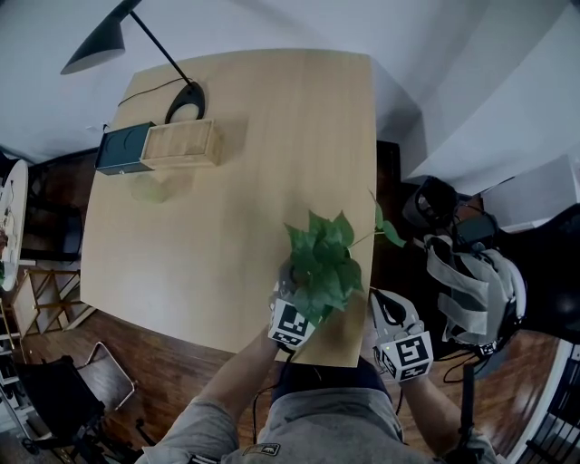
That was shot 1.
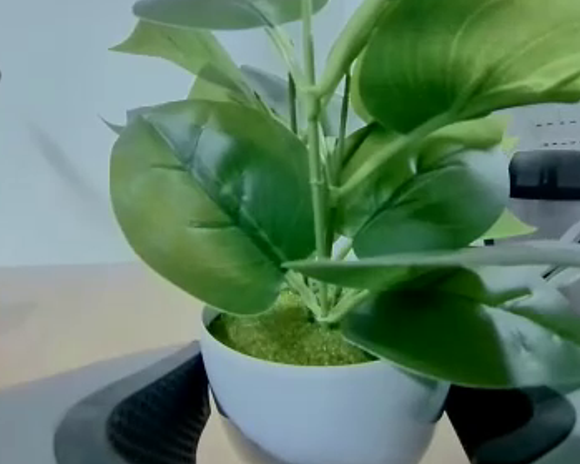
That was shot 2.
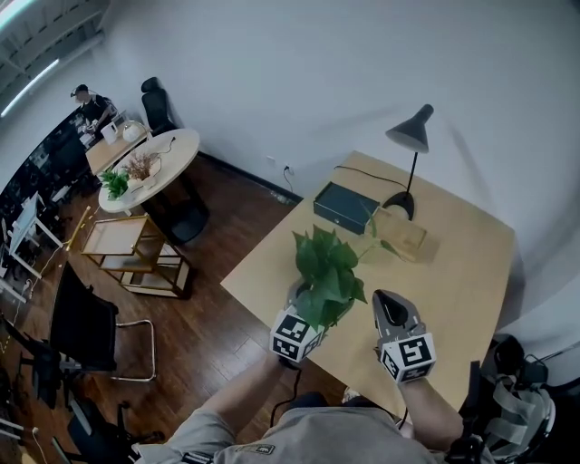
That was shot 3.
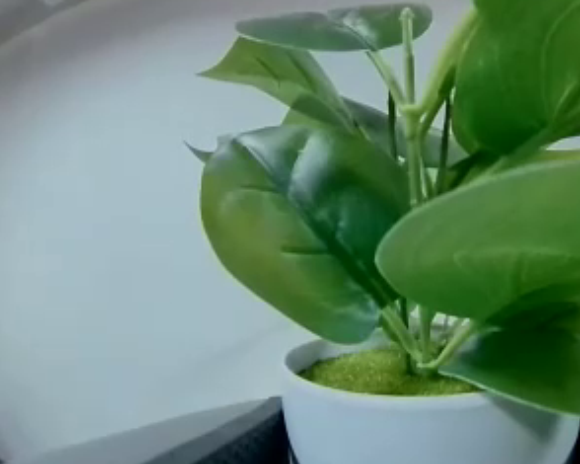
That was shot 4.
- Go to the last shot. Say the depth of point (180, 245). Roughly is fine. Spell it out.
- one hundred eleven centimetres
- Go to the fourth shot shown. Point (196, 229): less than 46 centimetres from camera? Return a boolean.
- false
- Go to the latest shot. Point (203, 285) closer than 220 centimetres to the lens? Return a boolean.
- true
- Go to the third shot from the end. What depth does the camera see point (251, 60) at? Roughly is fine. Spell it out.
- seventy-eight centimetres
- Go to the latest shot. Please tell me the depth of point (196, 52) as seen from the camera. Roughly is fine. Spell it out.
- one hundred thirty-one centimetres
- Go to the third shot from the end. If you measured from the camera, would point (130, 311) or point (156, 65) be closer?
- point (130, 311)
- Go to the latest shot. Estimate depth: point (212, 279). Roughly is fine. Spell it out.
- one hundred five centimetres
